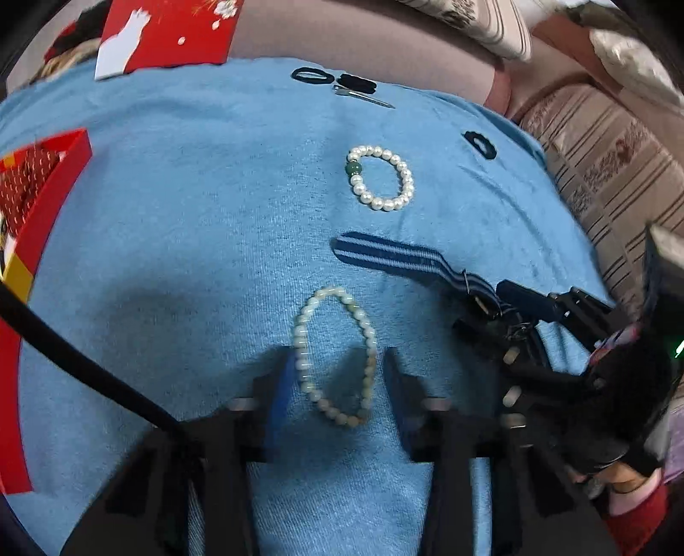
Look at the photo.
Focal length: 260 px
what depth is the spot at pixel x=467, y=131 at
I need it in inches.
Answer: The camera is 12.2 inches from the spot at pixel x=467, y=131.
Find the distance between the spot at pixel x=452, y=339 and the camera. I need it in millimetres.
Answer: Close to 151 millimetres.
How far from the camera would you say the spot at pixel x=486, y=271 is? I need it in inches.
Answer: Maybe 7.6 inches.
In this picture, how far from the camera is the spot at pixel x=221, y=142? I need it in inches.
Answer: I'd estimate 6.5 inches.
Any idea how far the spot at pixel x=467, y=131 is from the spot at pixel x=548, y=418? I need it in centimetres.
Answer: approx 38.2 centimetres
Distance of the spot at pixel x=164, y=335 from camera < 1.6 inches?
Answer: No
